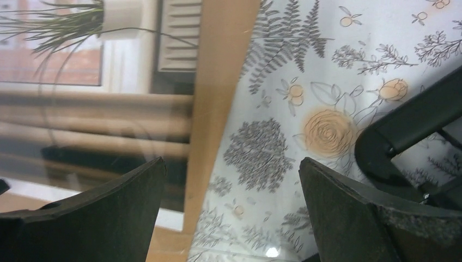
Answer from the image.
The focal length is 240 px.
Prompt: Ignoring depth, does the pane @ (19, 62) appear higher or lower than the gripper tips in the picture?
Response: higher

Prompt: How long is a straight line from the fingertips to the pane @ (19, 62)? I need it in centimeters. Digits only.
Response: 29.4

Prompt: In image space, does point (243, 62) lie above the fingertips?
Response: yes

